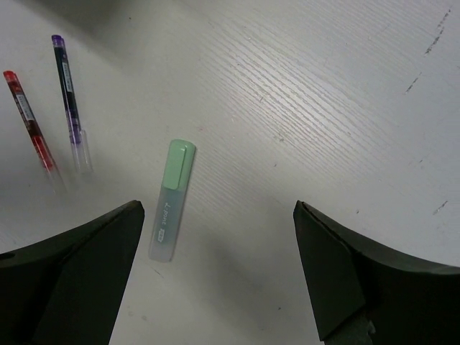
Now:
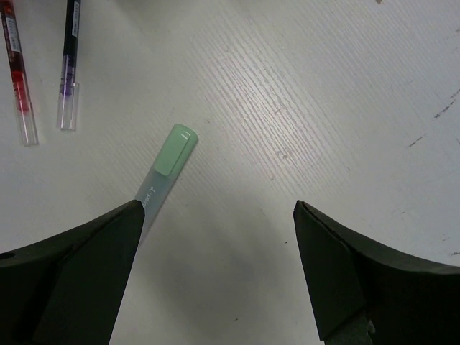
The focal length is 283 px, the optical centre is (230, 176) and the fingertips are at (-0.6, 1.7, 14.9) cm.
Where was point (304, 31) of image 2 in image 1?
[264, 15]
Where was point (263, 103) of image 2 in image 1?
[245, 95]
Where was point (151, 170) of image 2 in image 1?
[162, 188]
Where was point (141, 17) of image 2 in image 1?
[117, 56]
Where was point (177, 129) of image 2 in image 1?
[174, 144]
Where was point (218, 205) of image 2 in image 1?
[231, 203]
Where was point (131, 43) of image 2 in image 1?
[116, 81]
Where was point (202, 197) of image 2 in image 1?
[214, 200]
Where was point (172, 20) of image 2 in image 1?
[144, 49]
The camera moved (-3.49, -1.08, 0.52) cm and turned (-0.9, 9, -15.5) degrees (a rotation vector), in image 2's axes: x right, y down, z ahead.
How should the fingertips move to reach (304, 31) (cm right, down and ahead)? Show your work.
In image 1: (264, 15)
Lens distortion: small
With the camera's turn undone = (264, 15) rotated by (0.9, -9, 15.5) degrees = (262, 21)
Shift in x = 262 - 304 = -42 px
Pixels from centre = 262 - 230 = 32 px
Depth = (focal length * move right - pixels from centre * move ahead) / shift = (283 * (-3.49) - 32 * 0.52) / (-42) = (-987.67 - 16.64) / (-42) = -1004.31 / (-42) = 23.9 cm
Right of the camera ~ 6.3 cm
Down from the camera ~ -12.5 cm
From the fingertips = (right, down, depth) - fingertips = (6.3, -12.5, 23.9) - (-0.6, 1.7, 14.9) = (6.9, -14.2, 9.0) cm
Is that point where the fingertips would close? no
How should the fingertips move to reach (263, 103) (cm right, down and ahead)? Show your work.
In image 1: (245, 95)
Lens distortion: small
With the camera's turn undone = (245, 95) rotated by (0.9, -9, 15.5) degrees = (223, 91)
Shift in x = 223 - 263 = -40 px
Pixels from centre = 223 - 230 = -7 px
Depth = (focal length * move right - pixels from centre * move ahead) / shift = (283 * (-3.49) - (-7) * 0.52) / (-40) = (-987.67 - (-3.64)) / (-40) = -984.03 / (-40) = 24.6 cm
Right of the camera = (x - centre x) * depth / focal length = (263 - 230) * 24.6 / 283 = 2.9 cm
Down from the camera = (y - centre y) * depth / focal length = (103 - 176) * 24.6 / 283 = -6.3 cm
From the fingertips = (right, down, depth) - fingertips = (2.9, -6.3, 24.6) - (-0.6, 1.7, 14.9) = (3.5, -8.0, 9.7) cm
Is that point where the fingertips would close? no
